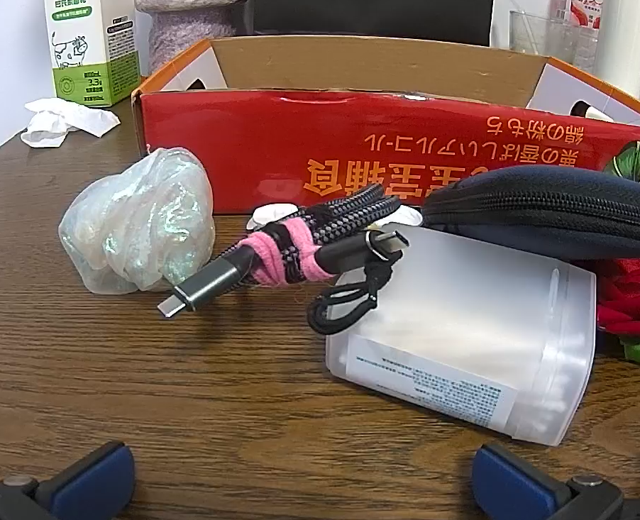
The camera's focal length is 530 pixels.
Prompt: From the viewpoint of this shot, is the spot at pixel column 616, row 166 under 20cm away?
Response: nope

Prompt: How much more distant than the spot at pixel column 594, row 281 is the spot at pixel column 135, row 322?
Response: Around 3.8cm, I think.

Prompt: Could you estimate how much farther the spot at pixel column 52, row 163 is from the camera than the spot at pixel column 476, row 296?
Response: Looks like 21.2cm.

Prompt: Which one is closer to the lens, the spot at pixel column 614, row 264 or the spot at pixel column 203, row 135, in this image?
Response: The spot at pixel column 614, row 264, it seems.

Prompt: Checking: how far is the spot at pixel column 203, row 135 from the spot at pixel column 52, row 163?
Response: Estimated: 18.4cm.

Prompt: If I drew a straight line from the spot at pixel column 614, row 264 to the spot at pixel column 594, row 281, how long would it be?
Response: My estimate is 2.1cm.

